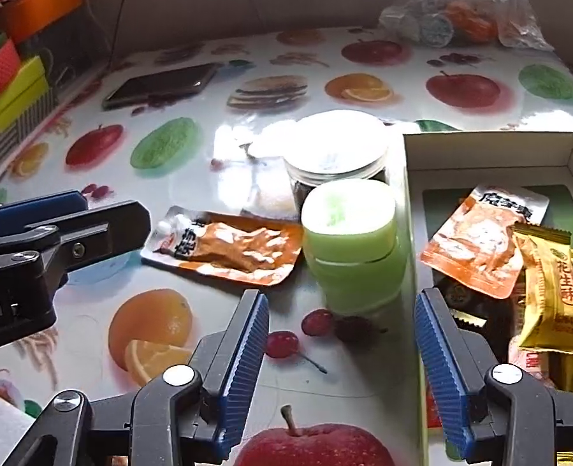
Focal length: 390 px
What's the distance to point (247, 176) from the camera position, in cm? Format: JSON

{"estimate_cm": 33.0}

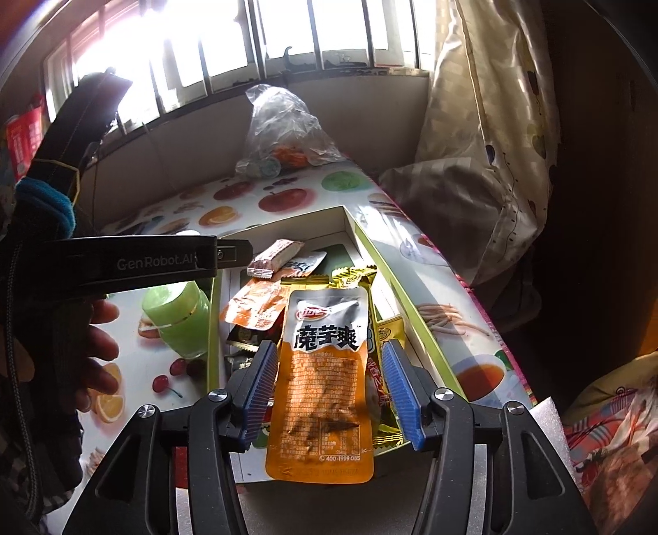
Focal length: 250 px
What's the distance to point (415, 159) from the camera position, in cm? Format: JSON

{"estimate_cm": 59.3}

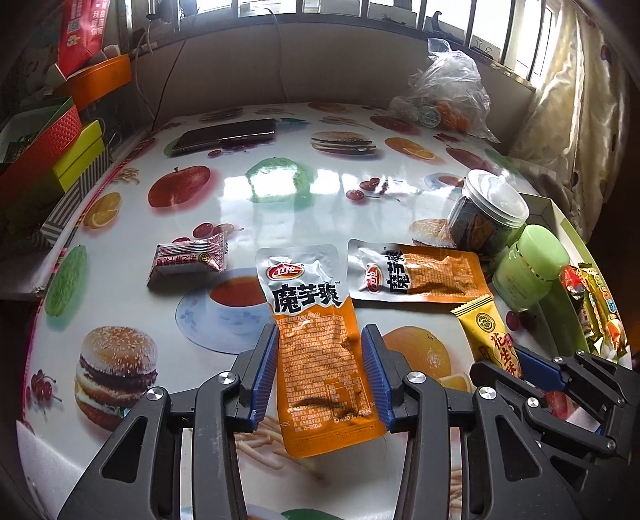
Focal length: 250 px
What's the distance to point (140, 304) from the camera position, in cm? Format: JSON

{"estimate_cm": 15.4}

